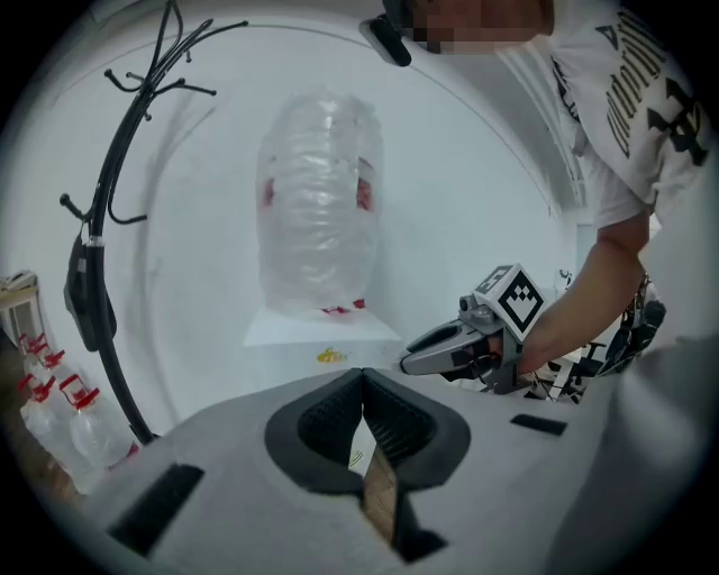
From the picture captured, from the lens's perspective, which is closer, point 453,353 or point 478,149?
point 453,353

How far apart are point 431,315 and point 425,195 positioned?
486 mm

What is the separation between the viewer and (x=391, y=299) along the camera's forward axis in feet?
1.989

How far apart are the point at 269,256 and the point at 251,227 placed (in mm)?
226

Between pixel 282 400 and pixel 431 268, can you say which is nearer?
pixel 282 400

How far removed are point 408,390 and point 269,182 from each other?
1.225 feet

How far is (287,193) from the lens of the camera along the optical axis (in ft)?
0.883

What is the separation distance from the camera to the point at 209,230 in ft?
1.296

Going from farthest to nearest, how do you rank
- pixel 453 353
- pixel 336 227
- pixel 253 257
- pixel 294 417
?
pixel 253 257
pixel 336 227
pixel 453 353
pixel 294 417

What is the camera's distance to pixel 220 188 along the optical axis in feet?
1.267

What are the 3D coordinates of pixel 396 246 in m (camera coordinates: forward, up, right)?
(0.591, 0.148, 0.127)

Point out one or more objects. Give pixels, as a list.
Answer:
- black coat stand (98,265)
- clear plastic bag (320,202)

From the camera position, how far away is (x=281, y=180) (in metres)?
0.262

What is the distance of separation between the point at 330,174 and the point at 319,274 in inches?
7.50

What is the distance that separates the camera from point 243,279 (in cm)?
44.1

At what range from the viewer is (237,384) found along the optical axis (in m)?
0.462

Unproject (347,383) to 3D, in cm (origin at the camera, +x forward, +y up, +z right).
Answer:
(8.5, -5.3, -0.7)

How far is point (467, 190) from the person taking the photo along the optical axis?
26.07 inches
